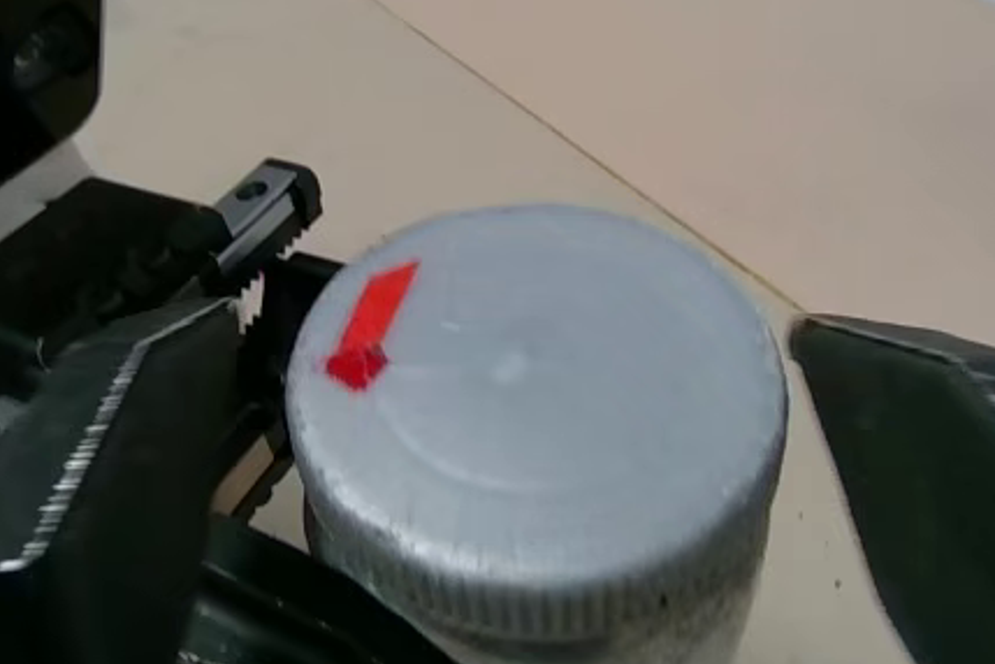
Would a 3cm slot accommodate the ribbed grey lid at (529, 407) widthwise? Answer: No
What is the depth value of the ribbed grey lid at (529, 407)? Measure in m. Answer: 0.083m
